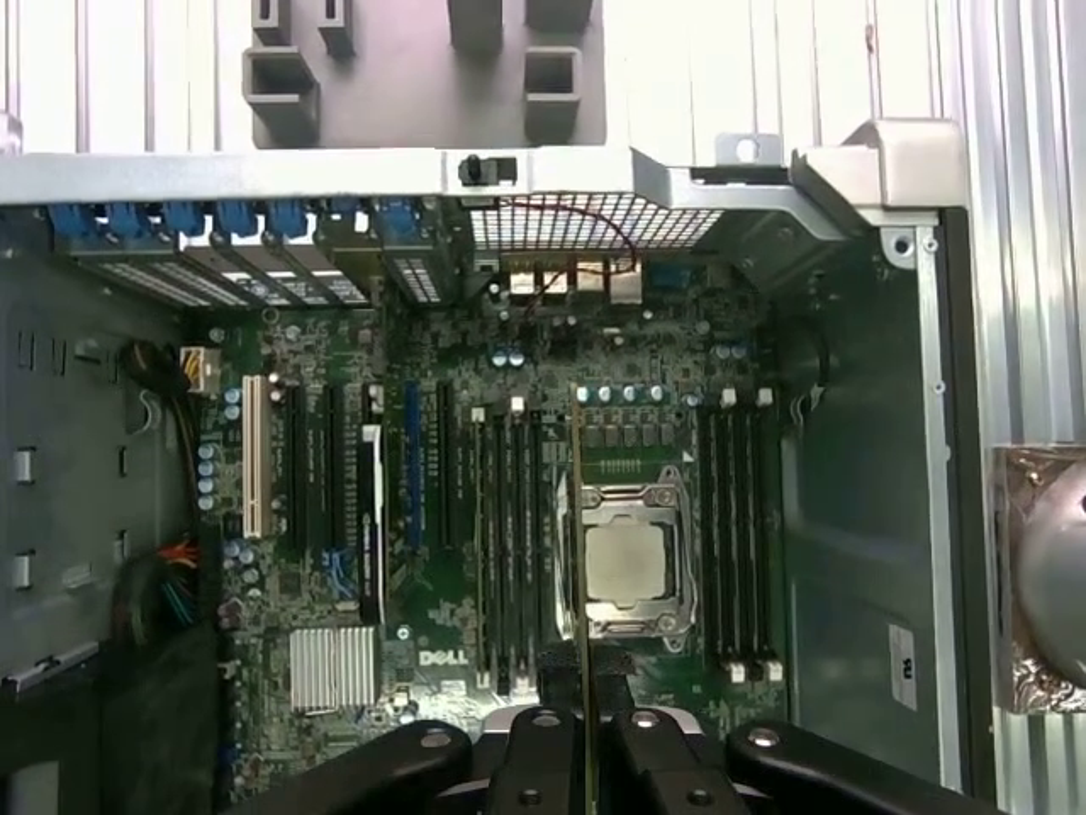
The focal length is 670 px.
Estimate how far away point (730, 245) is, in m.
0.318
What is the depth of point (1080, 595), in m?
0.371
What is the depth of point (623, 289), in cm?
34.9
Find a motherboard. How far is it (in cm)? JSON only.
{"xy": [391, 479], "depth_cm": 30.5}
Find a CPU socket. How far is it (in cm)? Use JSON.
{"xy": [638, 542], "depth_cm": 36.6}
